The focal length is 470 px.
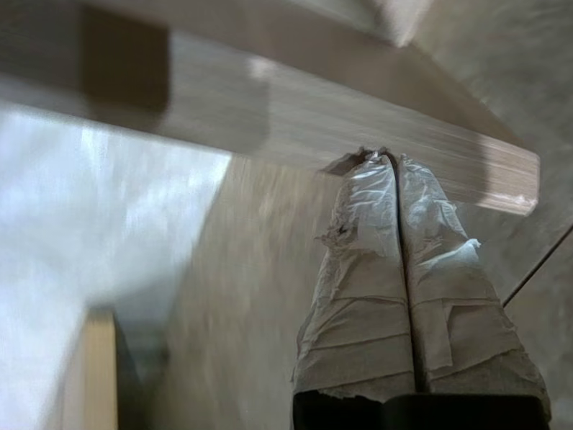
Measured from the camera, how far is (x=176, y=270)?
79.8cm

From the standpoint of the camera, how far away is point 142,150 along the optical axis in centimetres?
63.7

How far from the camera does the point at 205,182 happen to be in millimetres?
707

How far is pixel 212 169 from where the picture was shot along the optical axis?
695 mm

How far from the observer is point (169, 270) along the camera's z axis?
802 mm

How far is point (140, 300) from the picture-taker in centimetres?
83.1

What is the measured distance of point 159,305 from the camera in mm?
845
